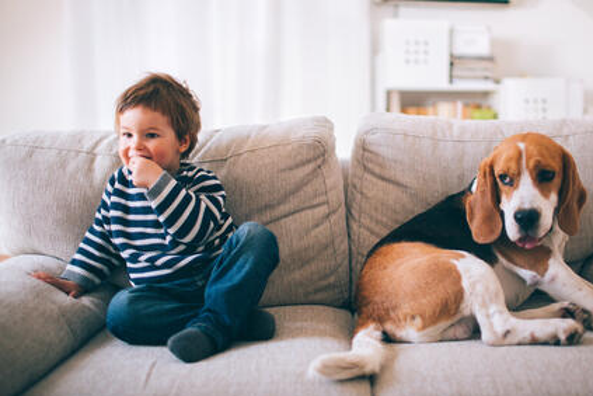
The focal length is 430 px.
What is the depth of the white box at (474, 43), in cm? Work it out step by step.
Edges: (451, 41), (491, 41)
True span ≈ 32.1 cm
Apparent span = 491 − 451 = 40 px
Distance = focal length × true span / apparent span = 430 × 32.1 / 40 = 345.1 cm
